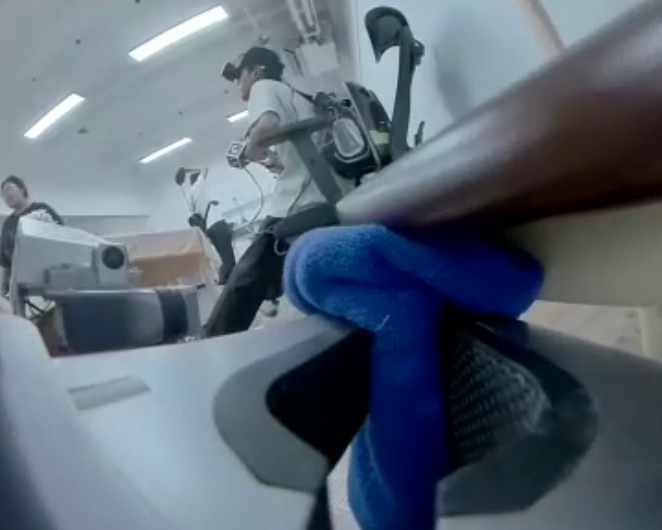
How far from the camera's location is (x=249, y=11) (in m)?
2.552

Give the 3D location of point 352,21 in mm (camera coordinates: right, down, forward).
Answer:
(57, -2307, 2014)

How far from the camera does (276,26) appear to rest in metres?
2.877

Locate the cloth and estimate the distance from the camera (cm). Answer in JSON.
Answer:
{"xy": [399, 337], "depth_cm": 9.7}

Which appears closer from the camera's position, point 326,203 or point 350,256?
point 350,256

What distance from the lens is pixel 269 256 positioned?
43.51 inches

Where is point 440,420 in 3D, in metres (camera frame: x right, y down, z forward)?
(0.037, 0.061, 0.100)

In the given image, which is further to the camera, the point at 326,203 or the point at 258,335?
the point at 326,203

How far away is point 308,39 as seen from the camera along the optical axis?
8.954 ft

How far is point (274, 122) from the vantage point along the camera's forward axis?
86.2 centimetres

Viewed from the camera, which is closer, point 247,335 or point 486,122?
point 486,122

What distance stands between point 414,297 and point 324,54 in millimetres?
4066

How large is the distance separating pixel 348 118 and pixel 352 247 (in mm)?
974

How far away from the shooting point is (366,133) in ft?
2.937

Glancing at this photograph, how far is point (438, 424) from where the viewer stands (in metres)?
0.100

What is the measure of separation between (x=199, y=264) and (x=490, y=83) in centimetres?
238.6

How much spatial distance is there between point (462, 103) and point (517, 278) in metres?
1.118

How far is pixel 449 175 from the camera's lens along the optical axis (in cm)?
7.0
